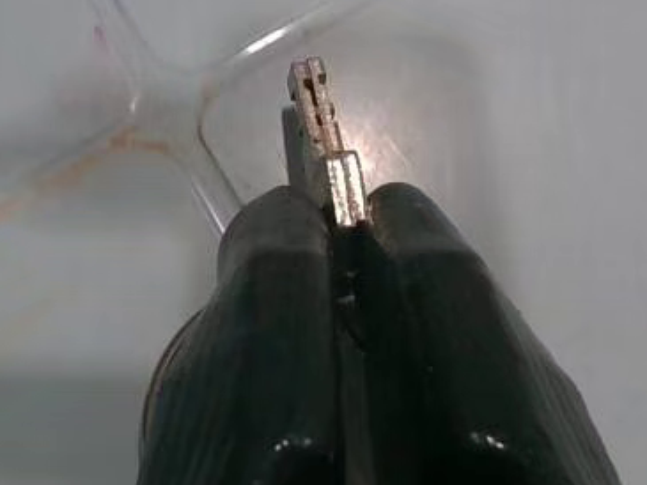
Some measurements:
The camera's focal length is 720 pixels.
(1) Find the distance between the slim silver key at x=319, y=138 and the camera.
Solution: About 11.6 centimetres.
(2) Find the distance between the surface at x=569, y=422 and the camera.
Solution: About 6.8 centimetres.
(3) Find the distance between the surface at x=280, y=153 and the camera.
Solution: About 11.7 centimetres.
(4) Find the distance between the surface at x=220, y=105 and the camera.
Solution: About 12.1 centimetres.
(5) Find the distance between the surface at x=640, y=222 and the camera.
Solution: About 11.6 centimetres.
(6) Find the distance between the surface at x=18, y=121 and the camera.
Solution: About 11.8 centimetres.
